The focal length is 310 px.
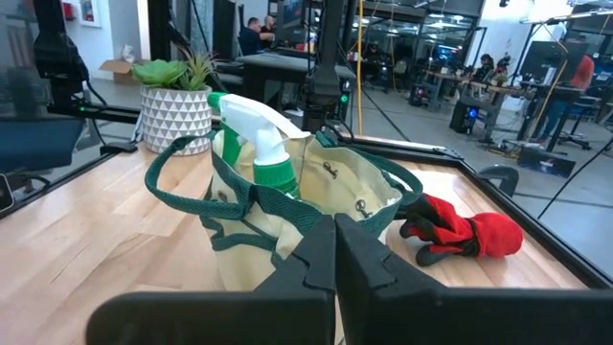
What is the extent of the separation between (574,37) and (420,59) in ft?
7.033

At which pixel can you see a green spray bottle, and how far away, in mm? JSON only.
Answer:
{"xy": [260, 135], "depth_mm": 225}

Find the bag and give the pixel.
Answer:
(316, 205)

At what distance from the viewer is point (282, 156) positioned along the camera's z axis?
232mm

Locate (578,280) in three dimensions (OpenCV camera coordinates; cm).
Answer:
(35.7, 13.8, 39.9)

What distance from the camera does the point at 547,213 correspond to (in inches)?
106.68

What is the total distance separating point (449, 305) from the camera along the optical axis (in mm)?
37

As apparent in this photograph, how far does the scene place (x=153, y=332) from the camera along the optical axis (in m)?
0.036

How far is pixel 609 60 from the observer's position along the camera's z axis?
432.9cm

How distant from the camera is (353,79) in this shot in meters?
1.229

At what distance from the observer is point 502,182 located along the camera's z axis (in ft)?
2.176

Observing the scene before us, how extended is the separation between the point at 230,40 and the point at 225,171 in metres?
5.578

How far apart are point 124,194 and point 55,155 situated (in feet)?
3.680

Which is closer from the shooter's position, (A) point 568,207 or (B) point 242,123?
(B) point 242,123

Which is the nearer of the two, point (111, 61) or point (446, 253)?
point (446, 253)

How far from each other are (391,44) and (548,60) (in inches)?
96.95

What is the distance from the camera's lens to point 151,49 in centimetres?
66.8

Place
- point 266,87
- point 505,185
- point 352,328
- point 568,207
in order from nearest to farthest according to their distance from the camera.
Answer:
point 352,328
point 505,185
point 266,87
point 568,207

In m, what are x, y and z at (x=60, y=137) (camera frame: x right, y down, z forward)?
(-1.094, -0.167, 1.381)
